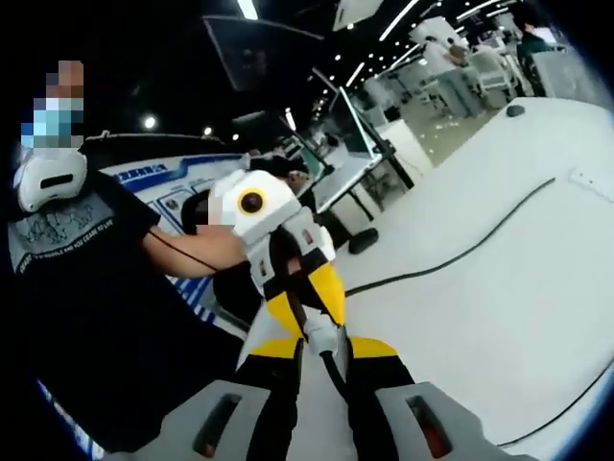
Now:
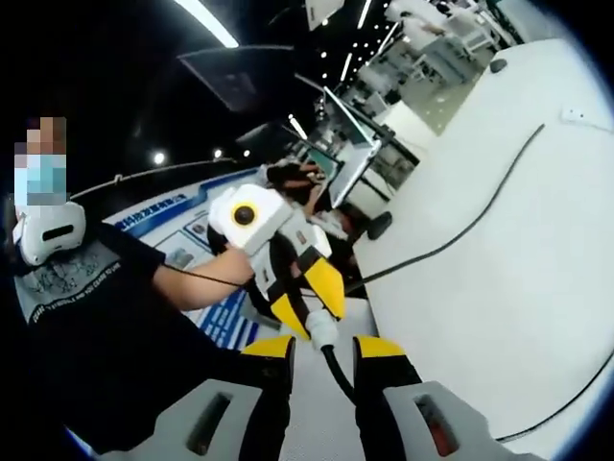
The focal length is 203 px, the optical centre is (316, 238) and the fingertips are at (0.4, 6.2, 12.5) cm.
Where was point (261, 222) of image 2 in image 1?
[267, 213]
